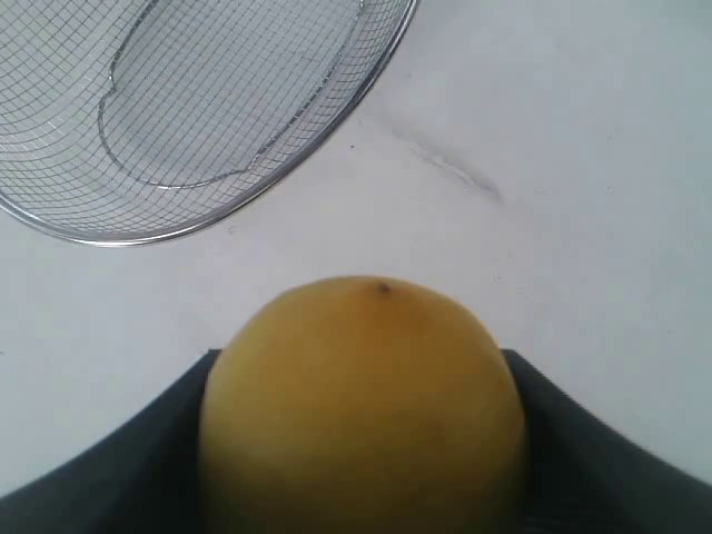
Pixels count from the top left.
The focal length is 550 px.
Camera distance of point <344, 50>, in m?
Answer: approximately 0.344m
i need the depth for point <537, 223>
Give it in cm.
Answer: approximately 31.7cm
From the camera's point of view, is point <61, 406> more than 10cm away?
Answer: yes
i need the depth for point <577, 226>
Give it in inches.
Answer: approximately 12.4in
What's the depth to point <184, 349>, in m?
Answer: approximately 0.306m
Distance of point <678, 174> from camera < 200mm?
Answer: no
